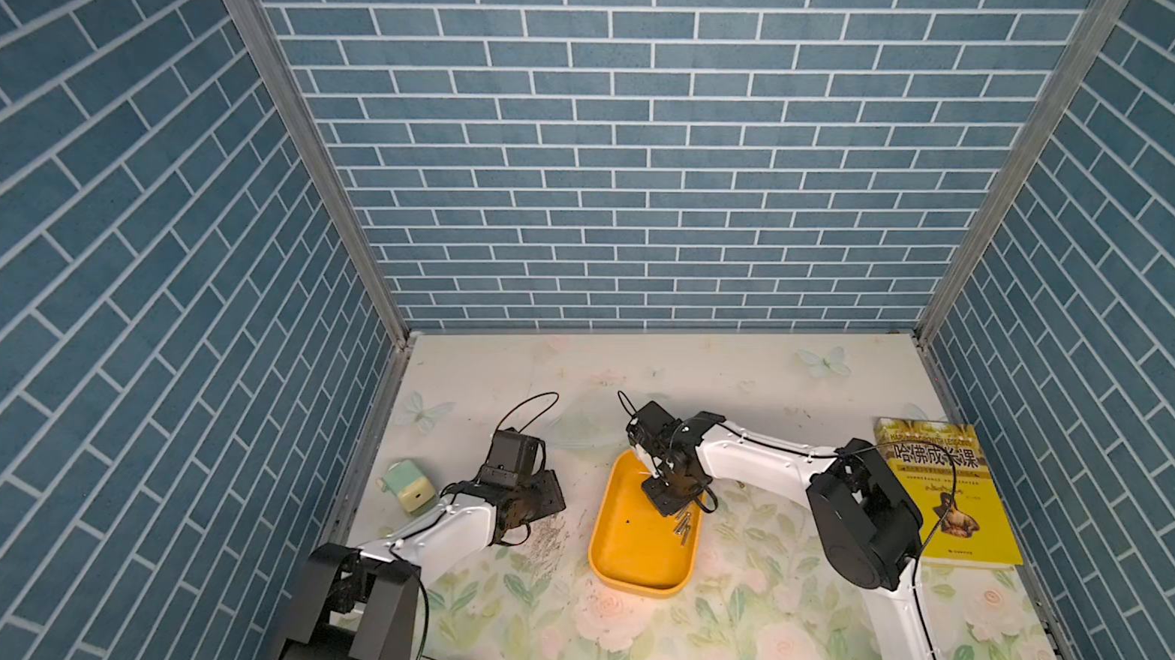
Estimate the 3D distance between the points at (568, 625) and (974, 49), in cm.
106.3
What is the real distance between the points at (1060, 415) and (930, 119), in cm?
52.2
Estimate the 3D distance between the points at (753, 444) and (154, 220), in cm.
75.2
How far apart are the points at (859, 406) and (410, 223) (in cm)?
95.1
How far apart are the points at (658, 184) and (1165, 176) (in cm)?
70.5
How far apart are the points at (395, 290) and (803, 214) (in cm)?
85.6
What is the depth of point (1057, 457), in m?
0.885
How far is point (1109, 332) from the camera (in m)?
0.786
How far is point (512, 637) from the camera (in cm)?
82.7
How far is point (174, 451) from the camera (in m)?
0.659
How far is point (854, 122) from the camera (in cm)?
91.0
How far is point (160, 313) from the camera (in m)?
0.642
